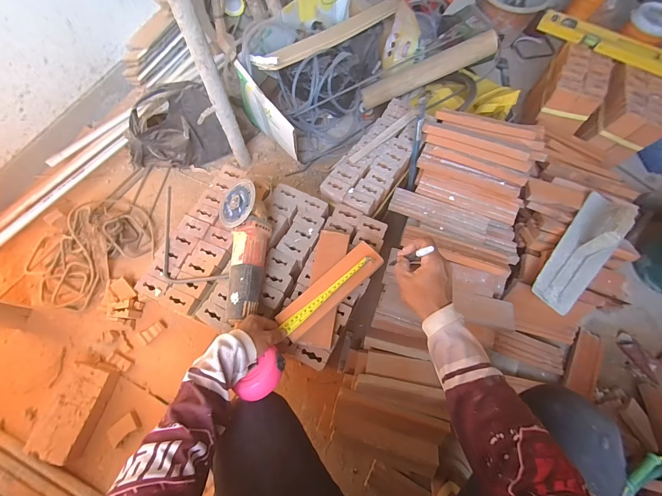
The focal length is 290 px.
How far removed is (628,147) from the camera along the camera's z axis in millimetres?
826

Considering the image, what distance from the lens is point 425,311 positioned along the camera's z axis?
0.43m

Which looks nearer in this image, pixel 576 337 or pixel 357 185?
pixel 357 185

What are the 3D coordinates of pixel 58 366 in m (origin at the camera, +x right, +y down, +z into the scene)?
(-0.695, 0.303, 0.748)

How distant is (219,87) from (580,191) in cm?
90.6

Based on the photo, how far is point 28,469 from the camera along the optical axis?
641 mm

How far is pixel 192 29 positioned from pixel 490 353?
101.6 cm

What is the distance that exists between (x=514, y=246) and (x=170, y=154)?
3.561 ft

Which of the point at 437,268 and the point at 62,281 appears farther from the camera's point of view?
the point at 62,281

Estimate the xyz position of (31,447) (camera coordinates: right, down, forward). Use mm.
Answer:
(-647, 432, 635)

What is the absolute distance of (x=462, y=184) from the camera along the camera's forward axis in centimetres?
70.2

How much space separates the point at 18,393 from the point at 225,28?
1.20 metres

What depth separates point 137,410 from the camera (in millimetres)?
706

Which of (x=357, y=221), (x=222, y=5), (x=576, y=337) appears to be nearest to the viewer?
(x=357, y=221)

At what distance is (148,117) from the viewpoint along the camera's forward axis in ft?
2.96

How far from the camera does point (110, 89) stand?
1.04 metres

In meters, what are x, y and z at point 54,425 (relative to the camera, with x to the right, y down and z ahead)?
(-0.614, 0.395, 0.652)

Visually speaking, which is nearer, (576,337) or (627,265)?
(576,337)

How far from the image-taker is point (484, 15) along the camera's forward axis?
110.0cm

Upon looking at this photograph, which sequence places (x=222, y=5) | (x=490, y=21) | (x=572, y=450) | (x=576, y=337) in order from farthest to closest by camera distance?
(x=490, y=21) → (x=222, y=5) → (x=576, y=337) → (x=572, y=450)

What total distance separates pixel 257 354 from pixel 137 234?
2.140 ft

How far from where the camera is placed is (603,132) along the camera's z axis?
832 mm

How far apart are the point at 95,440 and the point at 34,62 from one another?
103.1 cm
